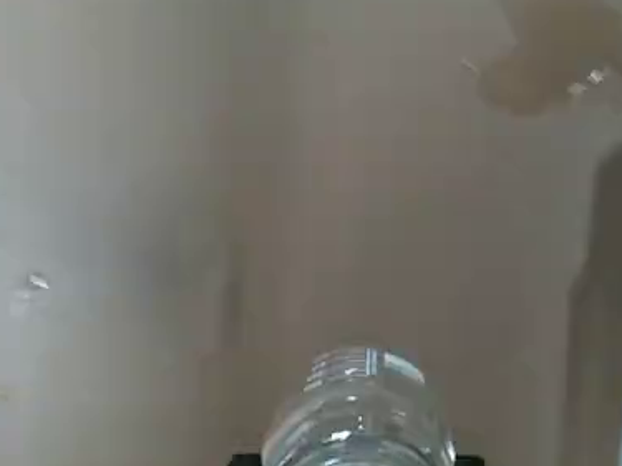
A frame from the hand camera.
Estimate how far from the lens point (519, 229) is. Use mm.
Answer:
around 291 mm
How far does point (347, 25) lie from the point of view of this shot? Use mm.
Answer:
around 289 mm
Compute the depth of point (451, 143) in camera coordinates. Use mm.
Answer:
around 290 mm
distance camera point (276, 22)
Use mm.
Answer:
around 291 mm
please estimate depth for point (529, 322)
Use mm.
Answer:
around 295 mm
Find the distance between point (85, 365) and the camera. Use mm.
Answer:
around 319 mm
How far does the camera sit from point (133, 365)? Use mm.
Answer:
around 317 mm
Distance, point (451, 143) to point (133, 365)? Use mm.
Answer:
around 183 mm
